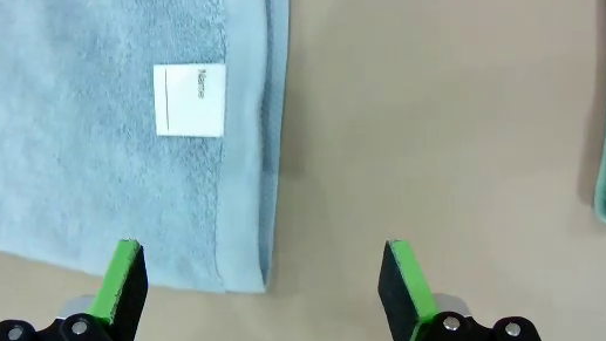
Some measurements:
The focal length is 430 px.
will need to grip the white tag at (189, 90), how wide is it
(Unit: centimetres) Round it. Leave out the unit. 3
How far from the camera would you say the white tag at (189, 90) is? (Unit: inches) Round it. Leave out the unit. 8
